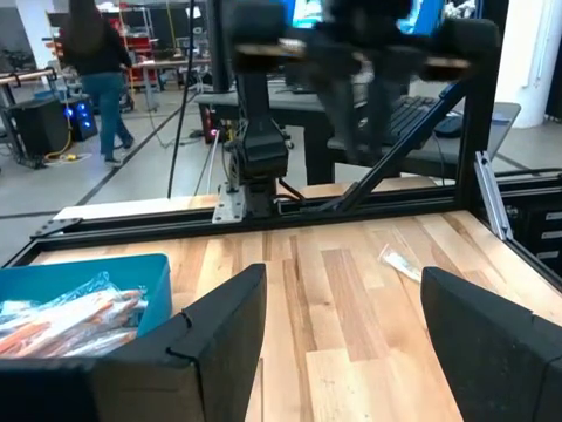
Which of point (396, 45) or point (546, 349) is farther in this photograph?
point (396, 45)

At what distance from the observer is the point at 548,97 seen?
12.107 feet

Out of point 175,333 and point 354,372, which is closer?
point 175,333

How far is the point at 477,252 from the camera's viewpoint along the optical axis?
0.523m

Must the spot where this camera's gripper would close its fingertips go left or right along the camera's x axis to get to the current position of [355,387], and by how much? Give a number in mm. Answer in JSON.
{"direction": "right", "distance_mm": 51}

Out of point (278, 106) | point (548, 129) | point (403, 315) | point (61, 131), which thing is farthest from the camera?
point (61, 131)

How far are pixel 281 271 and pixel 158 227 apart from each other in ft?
0.798

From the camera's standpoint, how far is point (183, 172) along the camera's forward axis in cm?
345.3

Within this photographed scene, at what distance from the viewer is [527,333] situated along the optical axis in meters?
0.063

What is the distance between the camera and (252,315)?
0.293 ft

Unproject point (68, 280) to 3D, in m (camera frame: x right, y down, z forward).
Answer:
(-0.254, 0.084, 0.472)

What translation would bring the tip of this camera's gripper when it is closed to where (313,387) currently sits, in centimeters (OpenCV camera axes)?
(1.2, 14.5, 24.3)

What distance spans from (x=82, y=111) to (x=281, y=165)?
4482 millimetres

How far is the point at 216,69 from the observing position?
103.8 cm

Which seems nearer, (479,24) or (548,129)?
(479,24)

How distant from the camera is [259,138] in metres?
0.578

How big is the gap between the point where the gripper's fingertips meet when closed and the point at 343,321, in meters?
0.340

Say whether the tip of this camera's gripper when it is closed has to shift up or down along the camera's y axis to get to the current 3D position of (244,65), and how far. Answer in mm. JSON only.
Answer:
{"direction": "up", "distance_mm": 126}

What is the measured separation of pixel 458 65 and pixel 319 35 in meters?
0.110

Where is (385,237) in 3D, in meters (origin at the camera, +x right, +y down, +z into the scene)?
(0.165, 0.041, 0.586)

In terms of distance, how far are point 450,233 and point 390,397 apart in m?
0.325

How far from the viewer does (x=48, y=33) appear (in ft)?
14.599

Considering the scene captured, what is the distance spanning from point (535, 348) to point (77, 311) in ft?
1.449

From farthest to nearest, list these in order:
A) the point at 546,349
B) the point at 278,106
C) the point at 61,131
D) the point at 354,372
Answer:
the point at 61,131 → the point at 278,106 → the point at 354,372 → the point at 546,349

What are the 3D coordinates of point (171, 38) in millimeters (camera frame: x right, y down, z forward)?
(-1297, -2062, 4634)

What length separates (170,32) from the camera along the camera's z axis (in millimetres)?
4615

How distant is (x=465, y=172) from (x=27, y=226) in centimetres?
290.0
